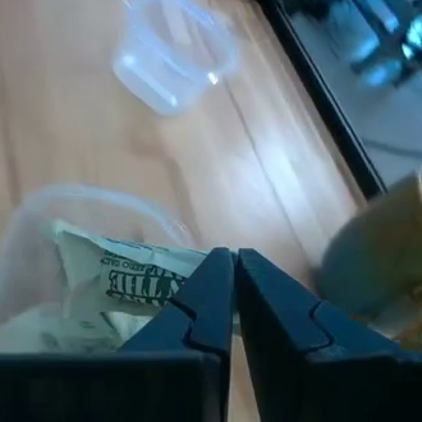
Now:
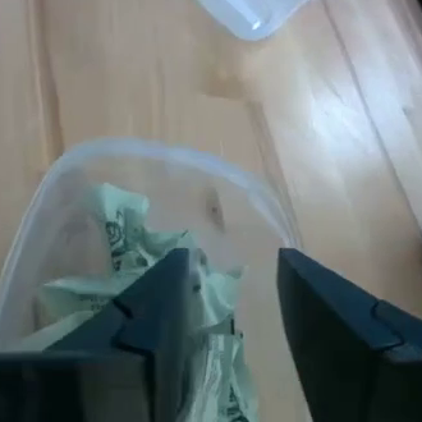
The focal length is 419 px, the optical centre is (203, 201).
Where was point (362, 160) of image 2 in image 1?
[259, 203]
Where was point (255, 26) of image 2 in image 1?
[172, 105]
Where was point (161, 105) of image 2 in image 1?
[97, 163]
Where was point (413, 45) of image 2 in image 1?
[299, 115]
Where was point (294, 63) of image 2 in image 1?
[203, 130]
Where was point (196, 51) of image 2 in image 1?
[123, 122]
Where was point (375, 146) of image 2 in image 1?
[269, 193]
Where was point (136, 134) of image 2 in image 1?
[77, 186]
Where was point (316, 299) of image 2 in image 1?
on the gripper
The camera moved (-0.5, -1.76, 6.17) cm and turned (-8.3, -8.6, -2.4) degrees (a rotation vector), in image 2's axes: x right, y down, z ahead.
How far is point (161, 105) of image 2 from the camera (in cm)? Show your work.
Same point in image 1: (97, 163)
Lens distortion: small
Without the rotation = (97, 163) rotated by (8.3, 8.6, 2.4) degrees = (163, 99)
Disparity in y = 99 − 105 = -6 px, too small to triangulate
Depth ≈ 21.4 cm
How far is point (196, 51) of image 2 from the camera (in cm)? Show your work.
Same point in image 1: (123, 122)
Lens distortion: small
Without the rotation = (123, 122) rotated by (8.3, 8.6, 2.4) degrees = (190, 57)
Disparity in x = 190 − 196 = -6 px, too small to triangulate
Depth ≈ 24.1 cm
